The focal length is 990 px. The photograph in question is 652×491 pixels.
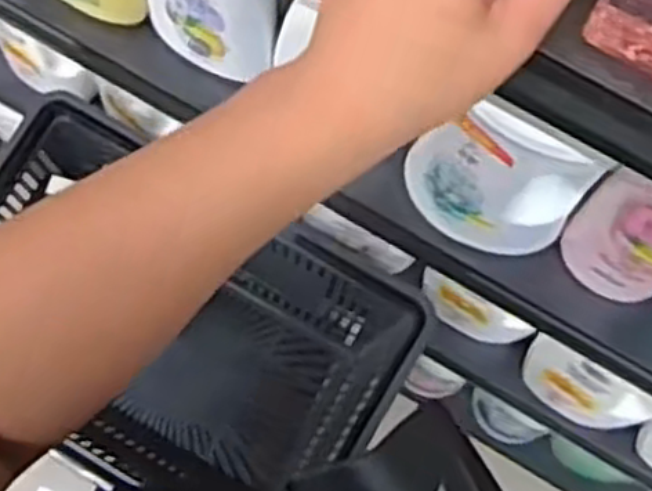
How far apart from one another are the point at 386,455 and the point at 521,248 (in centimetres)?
44.1

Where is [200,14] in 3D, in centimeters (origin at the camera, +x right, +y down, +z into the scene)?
(-9.2, -17.0, 72.5)

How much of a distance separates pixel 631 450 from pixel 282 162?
32.56 inches

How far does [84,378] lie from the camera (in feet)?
1.46

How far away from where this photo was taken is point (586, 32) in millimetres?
440

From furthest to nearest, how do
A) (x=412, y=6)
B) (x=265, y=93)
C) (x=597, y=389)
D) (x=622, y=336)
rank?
(x=597, y=389) > (x=622, y=336) > (x=265, y=93) > (x=412, y=6)

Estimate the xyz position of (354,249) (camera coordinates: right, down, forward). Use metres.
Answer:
(0.029, 0.004, 1.045)

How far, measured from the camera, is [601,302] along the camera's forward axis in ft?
2.59

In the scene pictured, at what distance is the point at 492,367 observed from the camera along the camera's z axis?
1.13m

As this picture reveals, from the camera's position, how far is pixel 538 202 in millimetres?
702

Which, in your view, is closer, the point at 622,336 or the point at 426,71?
the point at 426,71

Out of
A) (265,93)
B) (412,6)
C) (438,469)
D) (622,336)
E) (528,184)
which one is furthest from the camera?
(622,336)

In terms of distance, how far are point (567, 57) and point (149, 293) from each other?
0.706 feet

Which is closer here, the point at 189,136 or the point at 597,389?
the point at 189,136

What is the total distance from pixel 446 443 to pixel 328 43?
175mm

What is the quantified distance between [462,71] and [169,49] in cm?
46.1

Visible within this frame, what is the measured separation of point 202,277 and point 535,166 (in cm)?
29.9

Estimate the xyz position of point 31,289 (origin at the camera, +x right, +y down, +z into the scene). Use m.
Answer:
(-0.131, 0.020, 0.432)

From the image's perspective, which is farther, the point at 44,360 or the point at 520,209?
the point at 520,209

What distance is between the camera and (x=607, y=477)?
4.536 ft

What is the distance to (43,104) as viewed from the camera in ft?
3.43

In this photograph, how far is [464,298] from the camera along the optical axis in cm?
102.6

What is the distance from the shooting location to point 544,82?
0.47 metres
